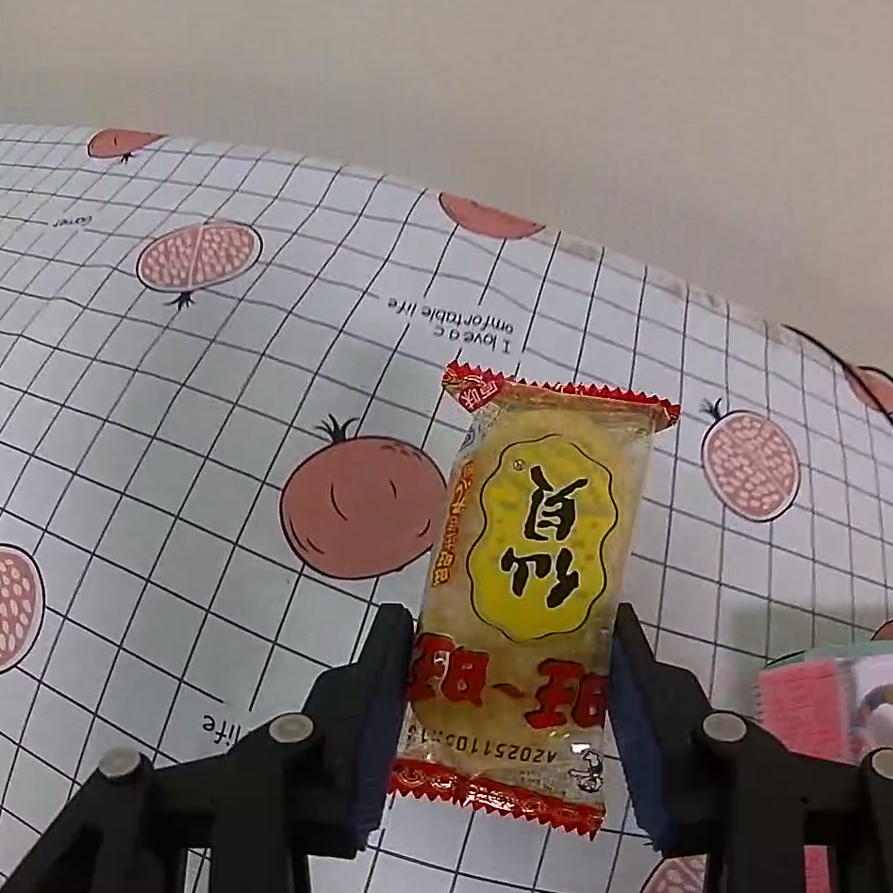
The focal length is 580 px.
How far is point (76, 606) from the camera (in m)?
0.182
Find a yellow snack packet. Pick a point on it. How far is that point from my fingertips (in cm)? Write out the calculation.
Where the fingertips would meet: at (497, 626), depth ~ 13.1 cm
Yellow snack packet: at (547, 476), depth ~ 11.8 cm
Forward = object depth - fingertip depth = 11.8 - 13.1 = -1.3 cm
Right of the fingertips ~ 1.0 cm
Down from the fingertips ~ -3.4 cm
Distance = sqrt(forward**2 + right**2 + down**2) = sqrt((-1.3)**2 + 1.0**2 + (-3.4)**2) = 3.8 cm
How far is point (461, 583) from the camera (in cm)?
11.2
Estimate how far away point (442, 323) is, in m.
0.286
